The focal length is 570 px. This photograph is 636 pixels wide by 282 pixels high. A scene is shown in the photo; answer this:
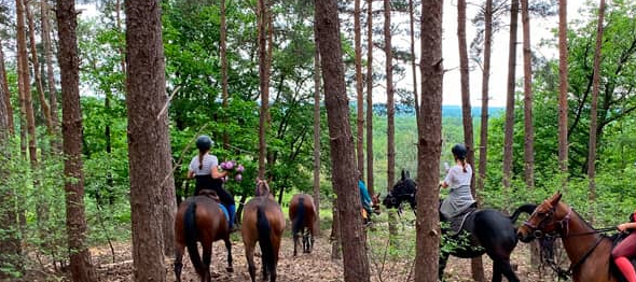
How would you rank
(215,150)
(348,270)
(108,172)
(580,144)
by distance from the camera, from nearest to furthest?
(348,270) → (108,172) → (215,150) → (580,144)

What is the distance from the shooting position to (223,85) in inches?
629

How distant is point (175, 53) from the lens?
18116mm

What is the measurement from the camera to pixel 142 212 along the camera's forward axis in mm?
3760

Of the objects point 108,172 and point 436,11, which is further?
point 108,172

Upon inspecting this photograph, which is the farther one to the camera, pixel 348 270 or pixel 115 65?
pixel 115 65

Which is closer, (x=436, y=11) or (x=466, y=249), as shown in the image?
(x=436, y=11)

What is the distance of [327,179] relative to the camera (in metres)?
22.0

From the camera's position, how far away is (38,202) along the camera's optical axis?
22.9ft

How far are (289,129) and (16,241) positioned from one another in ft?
49.4

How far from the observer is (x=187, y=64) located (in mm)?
18292

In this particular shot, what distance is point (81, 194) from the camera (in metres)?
7.56

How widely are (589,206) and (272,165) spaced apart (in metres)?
12.7

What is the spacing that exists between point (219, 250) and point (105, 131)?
8.80 m

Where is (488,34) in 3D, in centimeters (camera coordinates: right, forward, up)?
(382, 1250, 237)

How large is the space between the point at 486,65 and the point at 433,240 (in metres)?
11.4

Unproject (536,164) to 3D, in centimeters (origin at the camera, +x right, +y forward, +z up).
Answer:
(851, 2129, -88)

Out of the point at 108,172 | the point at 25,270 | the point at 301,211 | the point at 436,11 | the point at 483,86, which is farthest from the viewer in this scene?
the point at 483,86

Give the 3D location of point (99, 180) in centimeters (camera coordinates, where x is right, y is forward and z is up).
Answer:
(-329, 906, -62)

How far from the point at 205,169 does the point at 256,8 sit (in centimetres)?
918

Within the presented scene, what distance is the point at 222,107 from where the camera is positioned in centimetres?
1704

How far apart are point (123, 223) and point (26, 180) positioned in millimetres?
2671

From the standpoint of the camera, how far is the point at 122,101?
1866 cm
